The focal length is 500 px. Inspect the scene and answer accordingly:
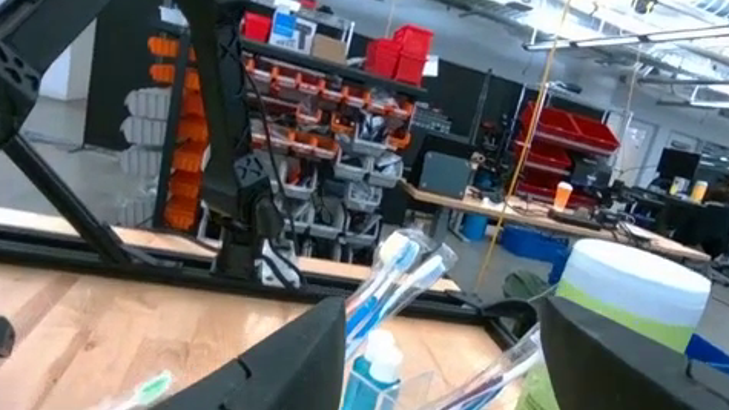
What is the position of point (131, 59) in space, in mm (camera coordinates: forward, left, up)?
(3940, 1771, 1106)

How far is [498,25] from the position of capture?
522.3 cm

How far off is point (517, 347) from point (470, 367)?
287 mm

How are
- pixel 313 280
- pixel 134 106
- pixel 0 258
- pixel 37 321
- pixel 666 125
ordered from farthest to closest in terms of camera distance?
1. pixel 666 125
2. pixel 134 106
3. pixel 313 280
4. pixel 0 258
5. pixel 37 321

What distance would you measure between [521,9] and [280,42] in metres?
3.681

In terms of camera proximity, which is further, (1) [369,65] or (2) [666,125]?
(2) [666,125]

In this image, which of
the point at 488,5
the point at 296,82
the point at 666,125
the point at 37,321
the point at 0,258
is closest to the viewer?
the point at 37,321

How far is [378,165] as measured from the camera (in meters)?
2.293

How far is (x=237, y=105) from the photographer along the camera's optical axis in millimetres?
576

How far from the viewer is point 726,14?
466.7 cm

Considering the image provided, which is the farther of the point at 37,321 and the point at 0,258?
the point at 0,258

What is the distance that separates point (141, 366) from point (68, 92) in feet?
16.992

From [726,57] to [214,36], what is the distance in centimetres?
613.8

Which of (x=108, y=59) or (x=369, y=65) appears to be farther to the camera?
(x=108, y=59)

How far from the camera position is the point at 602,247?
15.65 inches

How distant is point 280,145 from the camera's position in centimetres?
224.2

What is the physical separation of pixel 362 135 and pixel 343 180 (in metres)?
0.225

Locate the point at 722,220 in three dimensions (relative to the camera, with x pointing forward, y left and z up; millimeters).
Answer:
(4511, -3435, -145)

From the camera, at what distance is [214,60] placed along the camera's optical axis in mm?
540

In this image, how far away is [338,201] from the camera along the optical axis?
234.9 centimetres

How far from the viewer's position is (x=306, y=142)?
227.8 cm

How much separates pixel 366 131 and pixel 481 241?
230.4 centimetres

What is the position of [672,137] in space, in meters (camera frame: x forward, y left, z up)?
(5.353, -3.457, 0.757)
